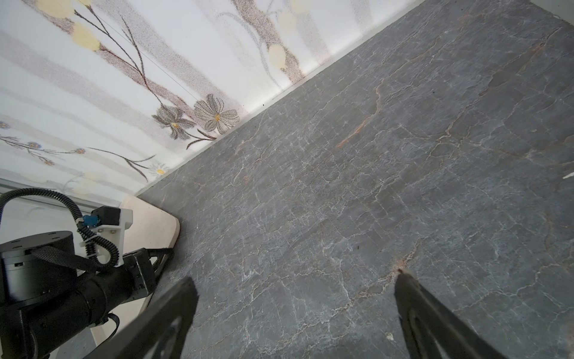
the surface at (205, 39) depth from viewpoint (millimeters)	377
the surface at (198, 211) distance from viewpoint (millimeters)	426
depth to the surface at (98, 16) (millimeters)	333
the surface at (325, 85) range from camera (millimeters)	375
camera proximity the surface at (259, 134) vs the surface at (483, 99)	surface at (483, 99)
the surface at (265, 89) distance to camera (millimeters)	467
